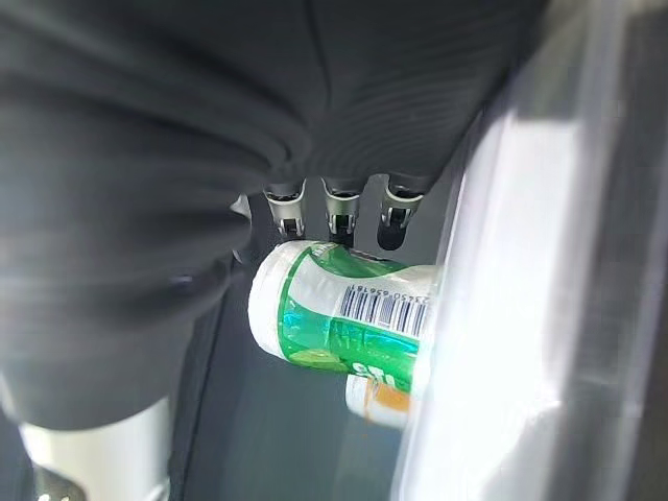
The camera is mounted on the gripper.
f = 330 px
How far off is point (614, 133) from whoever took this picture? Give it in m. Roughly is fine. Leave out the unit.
0.07

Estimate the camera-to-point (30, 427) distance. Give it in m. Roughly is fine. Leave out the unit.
0.07

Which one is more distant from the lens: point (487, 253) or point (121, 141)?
point (487, 253)

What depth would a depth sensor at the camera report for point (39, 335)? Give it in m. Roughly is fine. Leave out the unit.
0.06

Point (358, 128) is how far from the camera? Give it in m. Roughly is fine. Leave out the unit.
0.08

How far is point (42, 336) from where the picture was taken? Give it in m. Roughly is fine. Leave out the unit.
0.06

